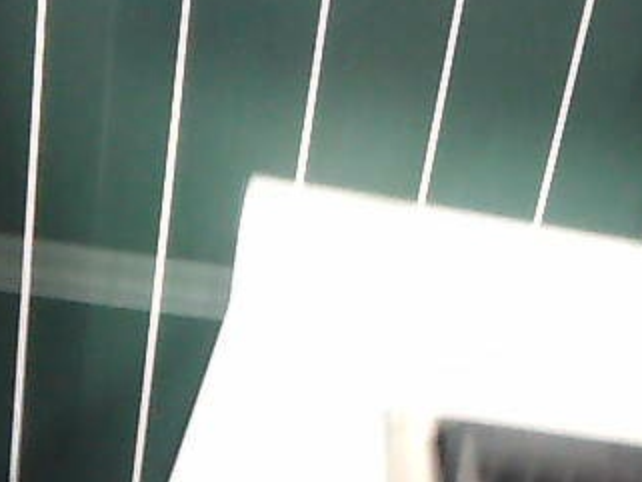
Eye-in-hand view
[request] The point at (517, 233) is less than 30 centimeters from camera, true? (Y/N)
[reply] N
[request] I'd like to know the distance between the point at (537, 371) and the point at (625, 105).
[reply] roughly 17.6 centimeters
[request] I want to know how far the point at (597, 85) is from the camera.
[reply] 54.4 centimeters, roughly.
[request] how far away is the point at (383, 325) from the camera in this shot
[reply] That's 54.7 centimeters.
[request] Does the point at (625, 105) appear closer to the camera than the point at (1, 457) in this picture? (Y/N)
[reply] Y
